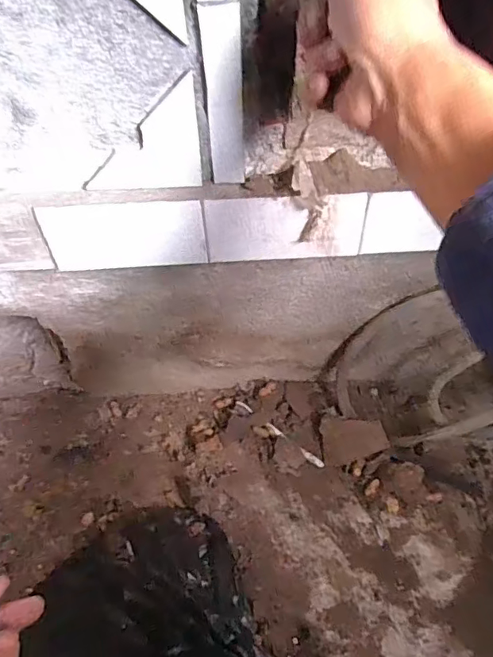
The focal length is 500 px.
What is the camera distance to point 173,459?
0.703 metres

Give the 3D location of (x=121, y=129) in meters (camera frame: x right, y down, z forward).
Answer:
(-0.100, -0.160, 0.402)

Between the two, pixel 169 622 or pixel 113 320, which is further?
pixel 113 320

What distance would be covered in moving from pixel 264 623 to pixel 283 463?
0.645 feet

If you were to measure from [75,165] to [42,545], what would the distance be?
49.0 centimetres

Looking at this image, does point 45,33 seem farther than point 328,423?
No

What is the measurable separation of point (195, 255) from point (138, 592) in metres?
0.380

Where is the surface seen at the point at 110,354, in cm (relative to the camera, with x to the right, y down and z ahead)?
(-18.0, 3.4, 66.3)

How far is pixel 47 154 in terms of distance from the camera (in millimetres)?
417

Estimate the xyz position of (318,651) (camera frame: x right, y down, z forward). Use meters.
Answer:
(0.083, 0.370, 0.572)

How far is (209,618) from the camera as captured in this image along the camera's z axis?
50.6cm

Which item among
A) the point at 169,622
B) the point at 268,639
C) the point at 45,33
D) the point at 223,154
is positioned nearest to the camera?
the point at 45,33

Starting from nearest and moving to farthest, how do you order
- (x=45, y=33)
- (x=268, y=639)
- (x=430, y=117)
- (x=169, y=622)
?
(x=430, y=117) → (x=45, y=33) → (x=169, y=622) → (x=268, y=639)

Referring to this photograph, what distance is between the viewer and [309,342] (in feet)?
2.215

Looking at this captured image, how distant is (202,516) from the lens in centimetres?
63.9

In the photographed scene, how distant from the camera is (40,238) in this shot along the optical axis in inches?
18.33

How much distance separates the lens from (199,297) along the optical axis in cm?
59.1

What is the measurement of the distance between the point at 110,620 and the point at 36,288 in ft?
1.165

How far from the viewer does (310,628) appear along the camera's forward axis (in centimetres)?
58.6

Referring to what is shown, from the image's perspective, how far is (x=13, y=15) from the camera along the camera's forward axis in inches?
12.91

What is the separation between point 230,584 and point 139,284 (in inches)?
14.55

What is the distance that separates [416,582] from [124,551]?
36.0 centimetres

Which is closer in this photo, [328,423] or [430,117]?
[430,117]
